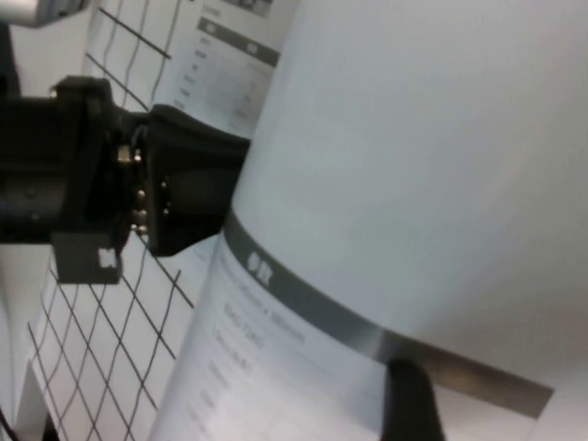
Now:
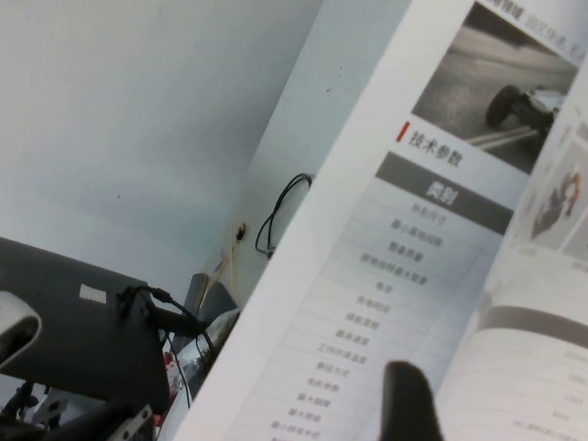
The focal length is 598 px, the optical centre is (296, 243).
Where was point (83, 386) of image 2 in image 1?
out of view
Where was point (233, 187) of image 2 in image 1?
out of view
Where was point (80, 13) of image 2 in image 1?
out of view
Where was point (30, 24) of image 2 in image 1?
out of view
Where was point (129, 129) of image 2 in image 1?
out of view
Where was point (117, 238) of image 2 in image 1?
out of view
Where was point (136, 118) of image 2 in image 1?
out of view
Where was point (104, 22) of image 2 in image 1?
out of view
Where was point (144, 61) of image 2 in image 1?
out of view
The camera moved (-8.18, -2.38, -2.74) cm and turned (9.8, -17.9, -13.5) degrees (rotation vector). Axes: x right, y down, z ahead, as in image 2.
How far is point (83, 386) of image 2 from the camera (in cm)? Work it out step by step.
In image 1: out of view, so can't triangulate
Estimated depth: about 73.6 cm
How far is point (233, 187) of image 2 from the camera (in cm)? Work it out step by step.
In image 1: out of view, so can't triangulate
Estimated depth: about 133.9 cm
